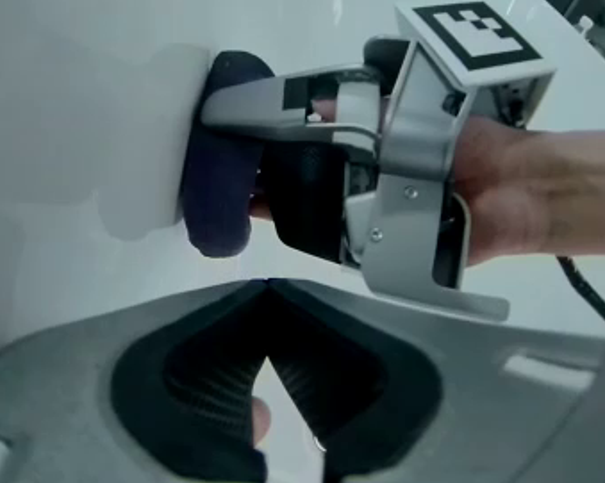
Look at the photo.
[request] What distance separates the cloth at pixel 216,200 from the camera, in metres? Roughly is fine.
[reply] 0.16
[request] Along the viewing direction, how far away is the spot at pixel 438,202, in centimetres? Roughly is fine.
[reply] 10
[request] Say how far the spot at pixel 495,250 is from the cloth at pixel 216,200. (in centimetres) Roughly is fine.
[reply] 15
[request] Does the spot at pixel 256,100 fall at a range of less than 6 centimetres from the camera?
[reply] nope
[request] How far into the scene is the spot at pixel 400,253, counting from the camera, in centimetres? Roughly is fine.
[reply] 11
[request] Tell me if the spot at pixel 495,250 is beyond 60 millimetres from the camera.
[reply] yep
